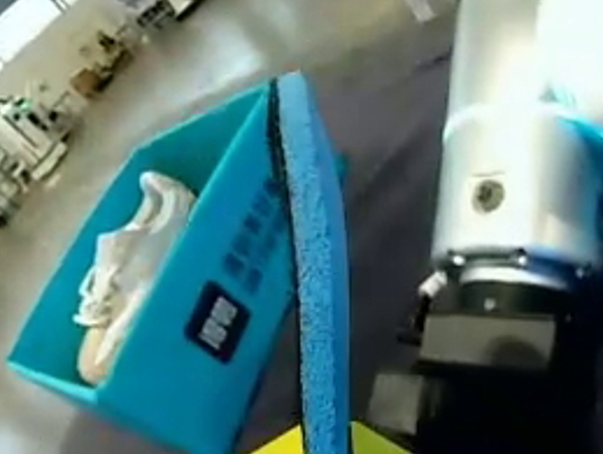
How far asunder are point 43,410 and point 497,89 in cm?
322.4

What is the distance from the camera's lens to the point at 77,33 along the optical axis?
745.4 cm

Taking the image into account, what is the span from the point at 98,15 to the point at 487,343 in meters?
9.086

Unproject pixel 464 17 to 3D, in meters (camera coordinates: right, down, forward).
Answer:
(0.098, -0.129, 0.271)

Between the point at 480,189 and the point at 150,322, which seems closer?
the point at 480,189

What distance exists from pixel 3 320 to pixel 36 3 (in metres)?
5.672

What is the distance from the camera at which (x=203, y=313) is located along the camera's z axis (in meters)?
0.405

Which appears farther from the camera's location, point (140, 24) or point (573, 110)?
point (140, 24)

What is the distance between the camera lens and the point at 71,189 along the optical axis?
17.605ft

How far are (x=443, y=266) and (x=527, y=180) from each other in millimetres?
61

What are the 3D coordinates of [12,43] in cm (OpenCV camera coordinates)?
(-487.8, -307.8, 683.6)

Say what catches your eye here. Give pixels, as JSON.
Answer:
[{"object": "thin flat blue insole", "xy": [310, 250]}]

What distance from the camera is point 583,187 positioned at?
0.206m

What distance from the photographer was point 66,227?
4512mm

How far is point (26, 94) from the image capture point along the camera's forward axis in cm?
702.0

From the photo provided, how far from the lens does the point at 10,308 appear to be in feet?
14.110

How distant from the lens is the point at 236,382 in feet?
1.373
